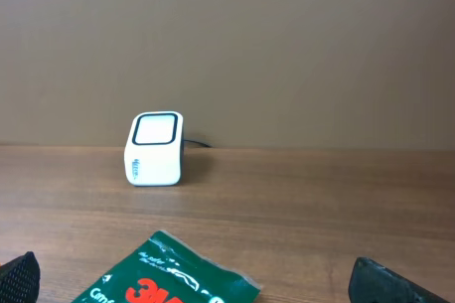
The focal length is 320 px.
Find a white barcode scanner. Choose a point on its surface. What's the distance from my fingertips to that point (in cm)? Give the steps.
Where the fingertips would meet: pixel (194, 272), depth ≈ 9.5 cm
White barcode scanner: pixel (154, 140), depth ≈ 52.4 cm
Forward = object depth - fingertip depth = 52.4 - 9.5 = 42.9 cm
Right of the fingertips ≈ -6.5 cm
Down from the fingertips ≈ -5.6 cm
Total distance = √(forward² + right² + down²) = √(42.9² + (-6.5)² + (-5.6)²) = 43.7 cm
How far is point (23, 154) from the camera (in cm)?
68.8
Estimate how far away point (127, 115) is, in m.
0.656
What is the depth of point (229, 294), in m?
0.299
